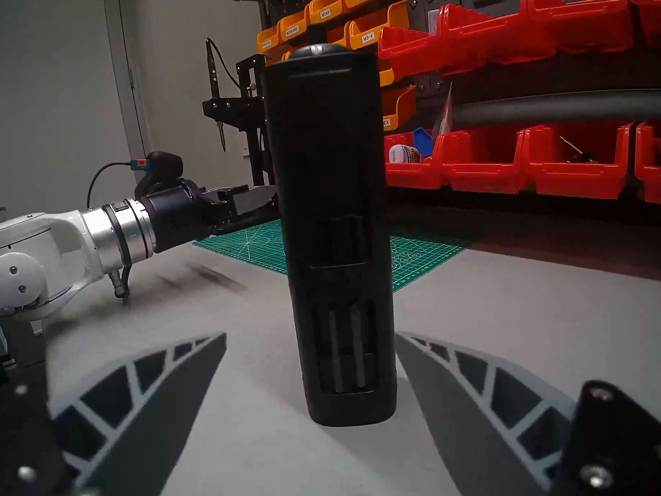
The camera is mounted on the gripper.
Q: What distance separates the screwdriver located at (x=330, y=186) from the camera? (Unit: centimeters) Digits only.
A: 16.4
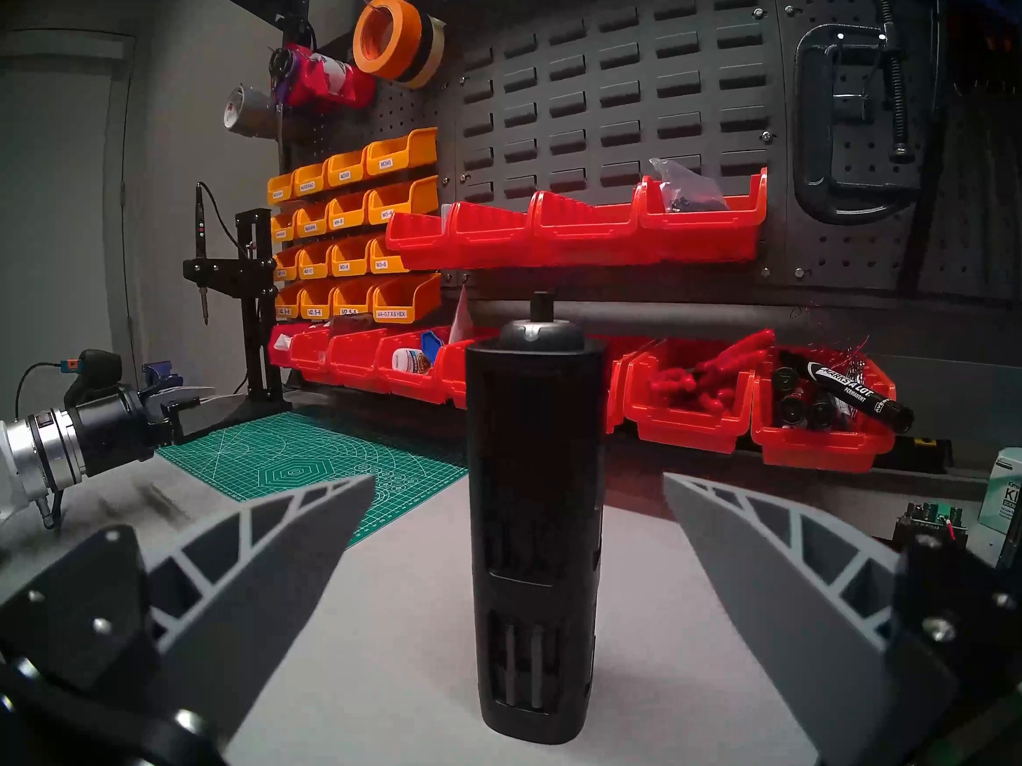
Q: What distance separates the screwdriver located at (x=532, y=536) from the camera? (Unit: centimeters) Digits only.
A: 17.1
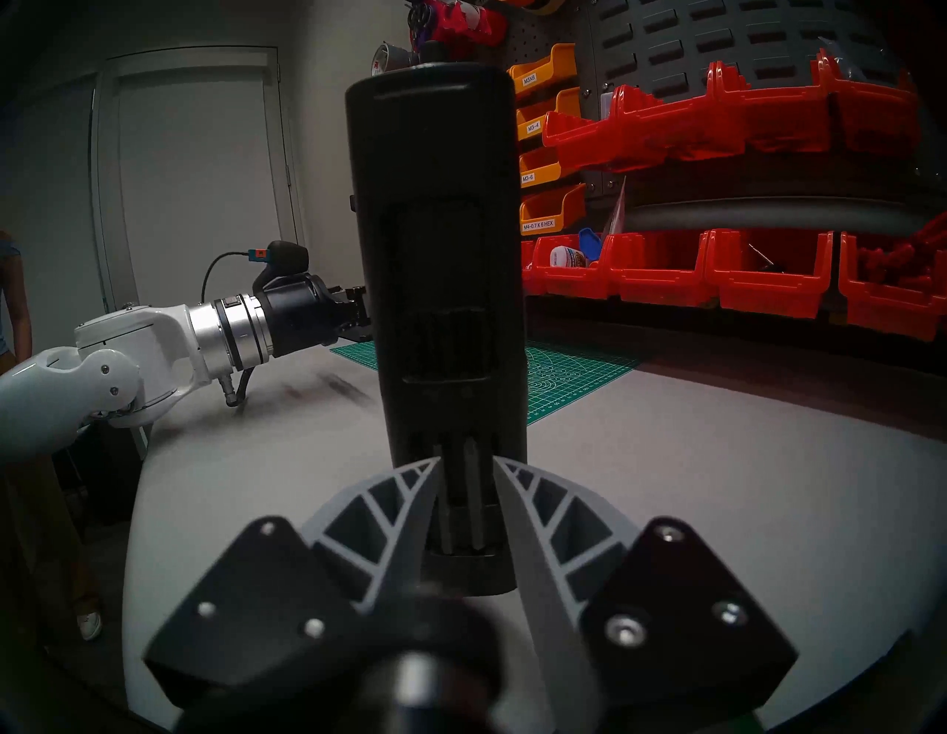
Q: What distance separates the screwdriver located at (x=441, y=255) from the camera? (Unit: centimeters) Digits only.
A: 10.8
